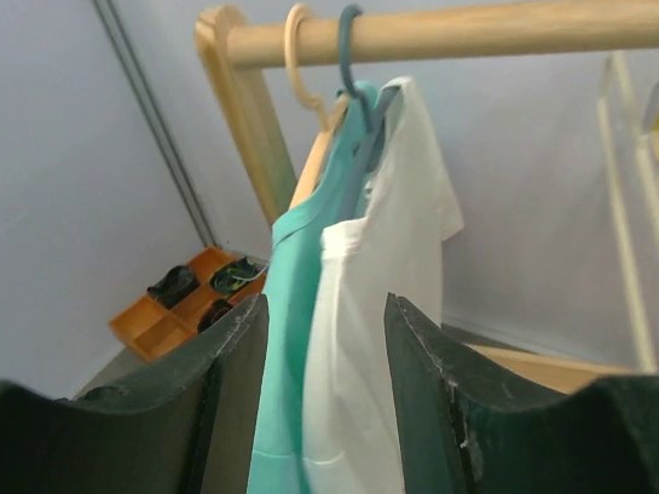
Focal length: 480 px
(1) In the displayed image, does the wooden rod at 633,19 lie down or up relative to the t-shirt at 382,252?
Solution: up
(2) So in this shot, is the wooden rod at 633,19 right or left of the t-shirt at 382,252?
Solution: right
